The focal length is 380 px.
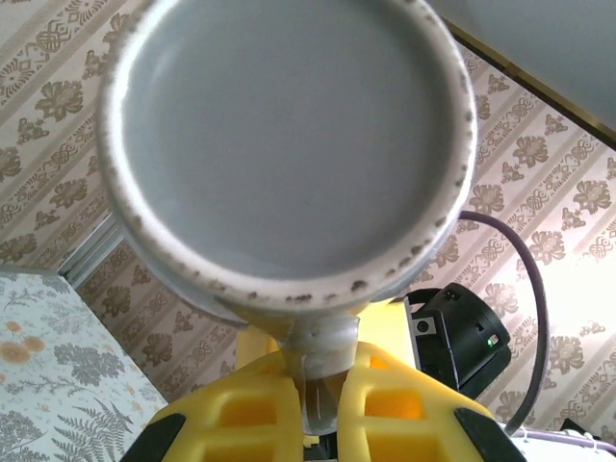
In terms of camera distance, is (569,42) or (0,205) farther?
(569,42)

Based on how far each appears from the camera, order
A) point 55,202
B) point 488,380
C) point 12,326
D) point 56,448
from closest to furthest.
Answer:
point 488,380 → point 56,448 → point 12,326 → point 55,202

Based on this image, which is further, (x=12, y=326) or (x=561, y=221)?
(x=561, y=221)

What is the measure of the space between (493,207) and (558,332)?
0.847 feet

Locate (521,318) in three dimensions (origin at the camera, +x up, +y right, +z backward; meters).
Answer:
(-0.162, 0.394, -0.697)

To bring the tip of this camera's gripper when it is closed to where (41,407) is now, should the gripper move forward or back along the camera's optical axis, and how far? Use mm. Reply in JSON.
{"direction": "forward", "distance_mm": 381}

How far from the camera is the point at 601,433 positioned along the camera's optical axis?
64.7 centimetres

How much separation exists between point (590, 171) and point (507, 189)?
159 mm

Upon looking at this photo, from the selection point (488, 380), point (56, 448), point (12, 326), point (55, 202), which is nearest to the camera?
point (488, 380)

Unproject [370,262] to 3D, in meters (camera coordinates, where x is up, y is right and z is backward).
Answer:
(-0.004, 0.008, -0.052)

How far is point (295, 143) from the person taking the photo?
2.21 inches

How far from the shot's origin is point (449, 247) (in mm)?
735

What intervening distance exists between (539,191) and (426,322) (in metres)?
0.676

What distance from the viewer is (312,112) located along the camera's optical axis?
2.23 inches

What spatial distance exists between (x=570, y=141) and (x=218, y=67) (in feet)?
2.877

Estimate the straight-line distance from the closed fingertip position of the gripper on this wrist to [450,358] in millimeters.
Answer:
116

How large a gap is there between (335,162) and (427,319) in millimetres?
159

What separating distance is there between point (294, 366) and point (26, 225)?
0.764 m

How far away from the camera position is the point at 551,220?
0.718 m

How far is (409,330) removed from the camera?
0.439 feet

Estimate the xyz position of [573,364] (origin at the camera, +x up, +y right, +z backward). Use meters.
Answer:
(-0.240, 0.474, -0.671)

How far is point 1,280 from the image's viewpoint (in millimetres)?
605

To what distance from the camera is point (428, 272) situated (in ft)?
2.406

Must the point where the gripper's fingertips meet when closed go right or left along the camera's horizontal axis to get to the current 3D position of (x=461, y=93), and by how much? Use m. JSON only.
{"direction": "right", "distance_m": 0.020}

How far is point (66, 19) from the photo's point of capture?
0.478 metres

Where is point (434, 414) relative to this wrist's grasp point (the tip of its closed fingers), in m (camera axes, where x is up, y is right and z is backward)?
(0.004, 0.019, 0.032)

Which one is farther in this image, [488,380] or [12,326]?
[12,326]
